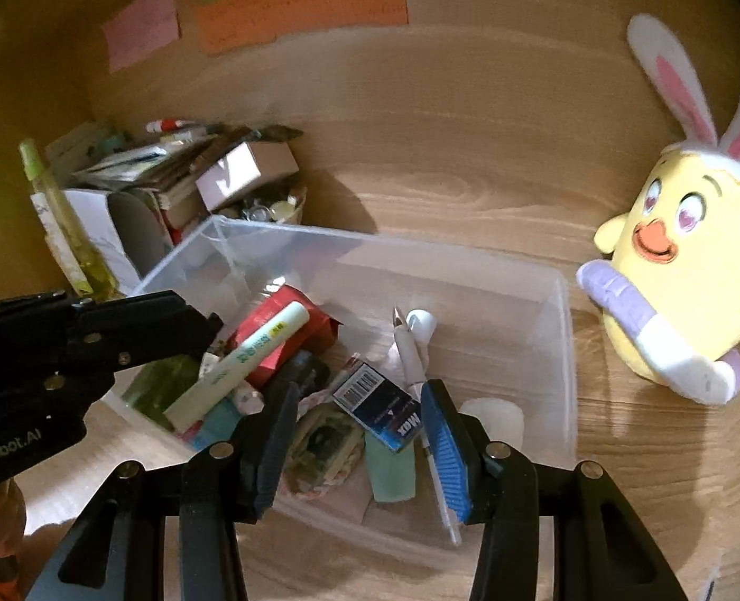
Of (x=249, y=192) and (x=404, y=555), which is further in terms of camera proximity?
(x=249, y=192)

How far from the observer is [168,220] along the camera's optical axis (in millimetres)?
263

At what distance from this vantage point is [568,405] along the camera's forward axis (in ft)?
0.371

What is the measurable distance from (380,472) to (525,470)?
3.86 inches

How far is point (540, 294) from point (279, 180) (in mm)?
247

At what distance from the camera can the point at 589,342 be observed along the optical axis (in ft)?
0.728

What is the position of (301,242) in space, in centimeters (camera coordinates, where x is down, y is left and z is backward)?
(-4.0, 4.8, -22.1)

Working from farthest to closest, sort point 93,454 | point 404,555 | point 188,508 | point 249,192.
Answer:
point 249,192, point 93,454, point 404,555, point 188,508

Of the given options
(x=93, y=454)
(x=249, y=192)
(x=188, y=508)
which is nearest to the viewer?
(x=188, y=508)

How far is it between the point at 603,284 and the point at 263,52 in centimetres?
33.9

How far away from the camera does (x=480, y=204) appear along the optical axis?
0.285 metres

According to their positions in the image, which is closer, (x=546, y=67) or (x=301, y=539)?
(x=301, y=539)

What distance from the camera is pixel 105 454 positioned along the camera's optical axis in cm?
16.7

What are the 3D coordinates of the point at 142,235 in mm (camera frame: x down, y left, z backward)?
(-63, 214, -250)

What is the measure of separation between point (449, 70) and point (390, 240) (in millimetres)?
158

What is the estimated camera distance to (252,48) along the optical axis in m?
0.227

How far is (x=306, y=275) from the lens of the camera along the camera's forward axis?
24.3 cm

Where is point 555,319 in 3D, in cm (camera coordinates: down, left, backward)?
(0.9, -10.1, -15.8)

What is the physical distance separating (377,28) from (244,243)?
0.693 ft

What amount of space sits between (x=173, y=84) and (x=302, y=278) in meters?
0.290

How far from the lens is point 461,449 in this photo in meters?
0.078

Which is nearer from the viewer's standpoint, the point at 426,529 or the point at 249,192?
the point at 426,529

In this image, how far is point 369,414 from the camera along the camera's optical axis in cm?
15.6
